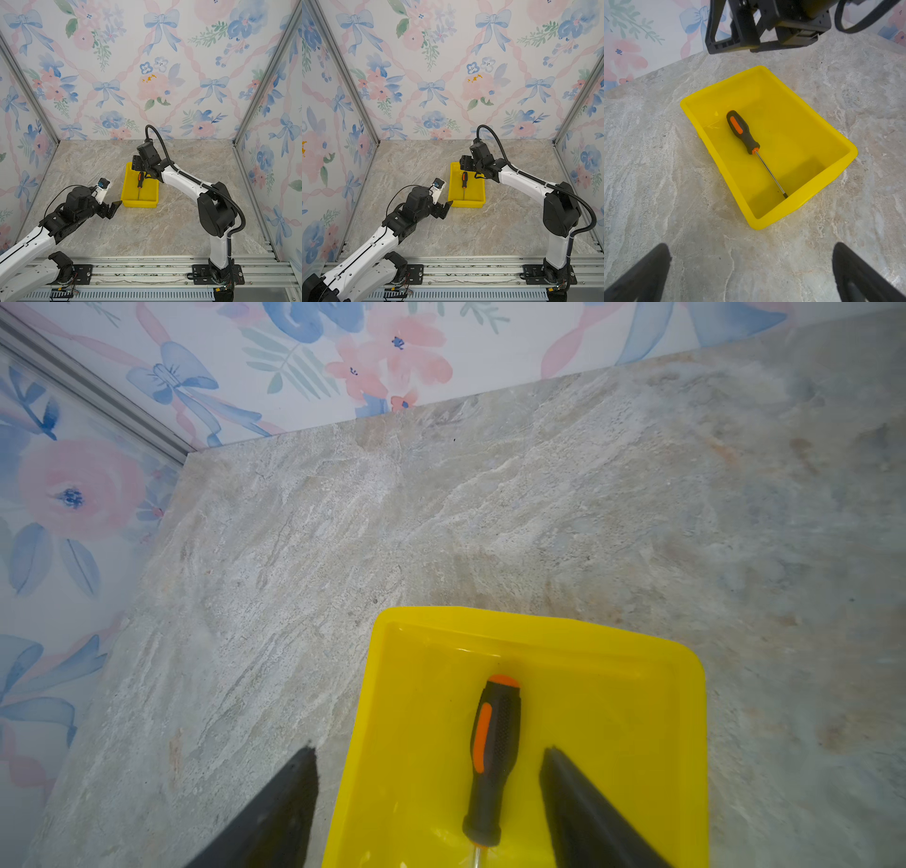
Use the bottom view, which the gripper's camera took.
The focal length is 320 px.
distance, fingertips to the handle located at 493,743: 12 cm.
